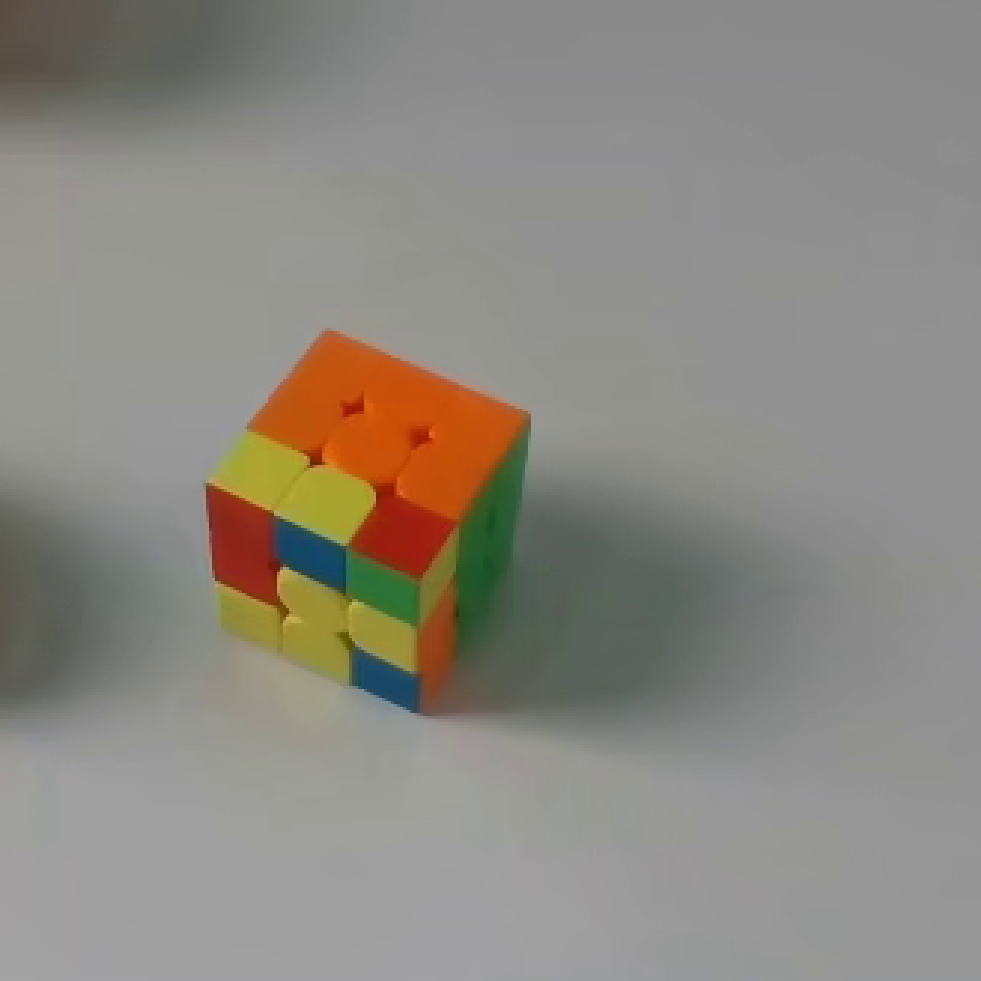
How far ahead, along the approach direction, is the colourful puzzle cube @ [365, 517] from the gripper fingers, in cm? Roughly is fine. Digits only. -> 24
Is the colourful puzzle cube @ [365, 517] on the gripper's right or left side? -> right
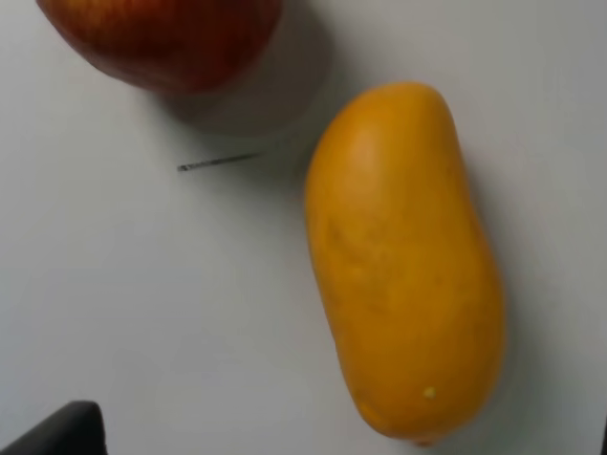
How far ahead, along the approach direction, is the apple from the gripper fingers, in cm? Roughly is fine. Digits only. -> 11
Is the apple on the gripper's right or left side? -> left
